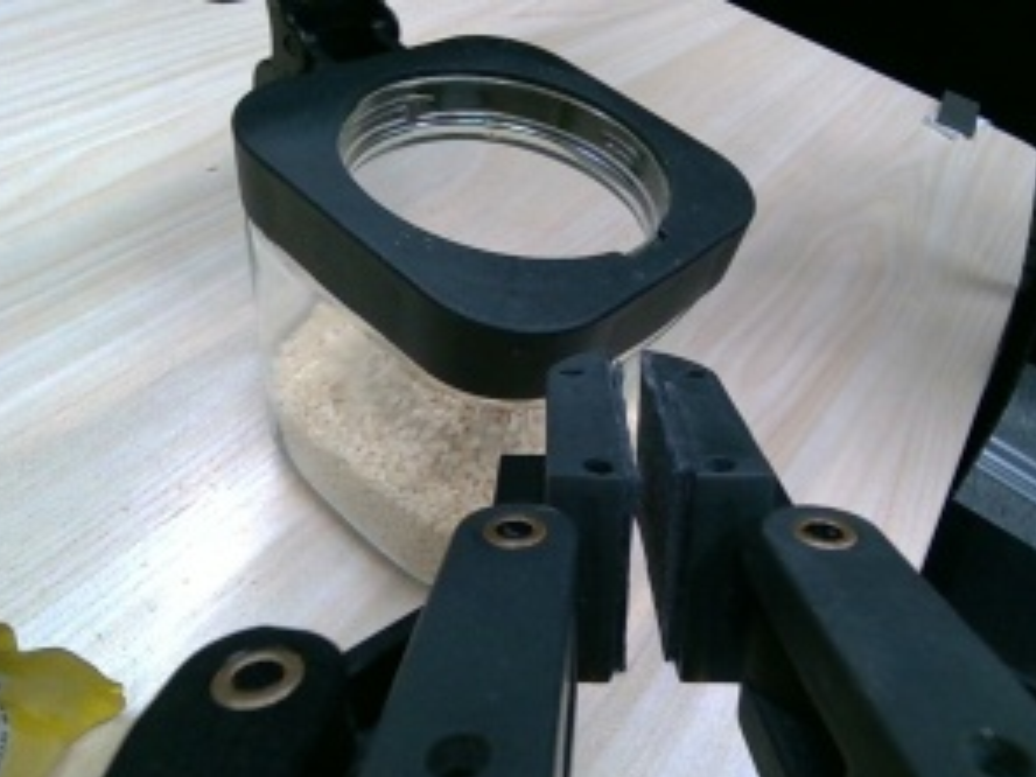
> In this image, is the jar at x=421, y=323 narrower than 7.1 centimeters?
(1) Yes (2) No
(2)
> Could you estimate how far the jar at x=421, y=323 is from the camera?
(1) 6.1 centimeters (2) 10.6 centimeters (3) 18.4 centimeters
(2)
